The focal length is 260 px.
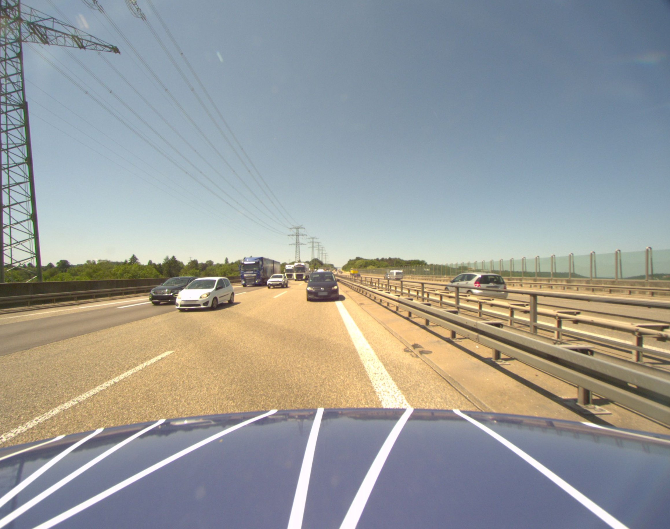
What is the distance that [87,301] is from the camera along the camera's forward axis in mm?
16759

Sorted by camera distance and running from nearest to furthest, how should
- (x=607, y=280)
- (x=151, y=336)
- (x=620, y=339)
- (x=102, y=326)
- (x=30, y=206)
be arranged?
(x=620, y=339)
(x=151, y=336)
(x=102, y=326)
(x=607, y=280)
(x=30, y=206)

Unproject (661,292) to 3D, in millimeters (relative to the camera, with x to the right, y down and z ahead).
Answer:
(21904, 1925, 19048)

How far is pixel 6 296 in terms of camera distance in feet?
42.0

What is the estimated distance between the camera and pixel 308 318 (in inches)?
380

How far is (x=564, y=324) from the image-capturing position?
529 cm

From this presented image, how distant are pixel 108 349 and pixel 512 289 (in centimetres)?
1361

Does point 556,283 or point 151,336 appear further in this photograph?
point 556,283

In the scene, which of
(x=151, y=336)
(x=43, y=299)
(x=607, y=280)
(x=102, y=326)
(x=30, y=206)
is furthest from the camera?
(x=30, y=206)

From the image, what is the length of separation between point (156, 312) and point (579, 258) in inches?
1359

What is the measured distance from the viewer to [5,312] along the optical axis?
1214cm

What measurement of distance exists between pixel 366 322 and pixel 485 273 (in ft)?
127

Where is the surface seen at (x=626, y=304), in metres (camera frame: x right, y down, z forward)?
(15.83, 2.25, 15.26)

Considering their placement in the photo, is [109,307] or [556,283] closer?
[556,283]

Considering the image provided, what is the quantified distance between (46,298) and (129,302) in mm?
3825

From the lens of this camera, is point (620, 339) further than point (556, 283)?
No

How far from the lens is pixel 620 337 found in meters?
4.38

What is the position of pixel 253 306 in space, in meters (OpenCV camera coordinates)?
(-4.31, 2.19, 13.51)

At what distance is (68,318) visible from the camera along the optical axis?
1056cm

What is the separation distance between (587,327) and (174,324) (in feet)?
35.7

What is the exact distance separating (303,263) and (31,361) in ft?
170

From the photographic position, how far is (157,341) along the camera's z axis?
21.7 ft

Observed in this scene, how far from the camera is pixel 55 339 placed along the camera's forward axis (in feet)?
23.1
